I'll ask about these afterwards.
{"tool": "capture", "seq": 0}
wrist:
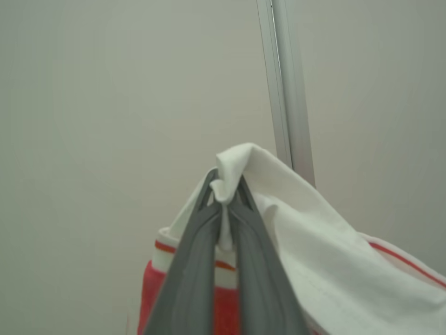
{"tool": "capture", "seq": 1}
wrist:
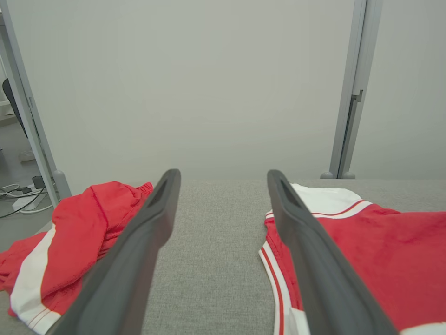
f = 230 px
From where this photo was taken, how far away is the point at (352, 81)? ~62 cm.
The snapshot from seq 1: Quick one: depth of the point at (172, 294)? ~24 cm.
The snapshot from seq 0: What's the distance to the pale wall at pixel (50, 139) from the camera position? ~33 cm.
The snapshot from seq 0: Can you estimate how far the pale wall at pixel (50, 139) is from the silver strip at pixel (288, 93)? ~39 cm.
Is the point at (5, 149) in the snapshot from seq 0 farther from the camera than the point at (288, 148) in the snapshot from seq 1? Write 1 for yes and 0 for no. 0
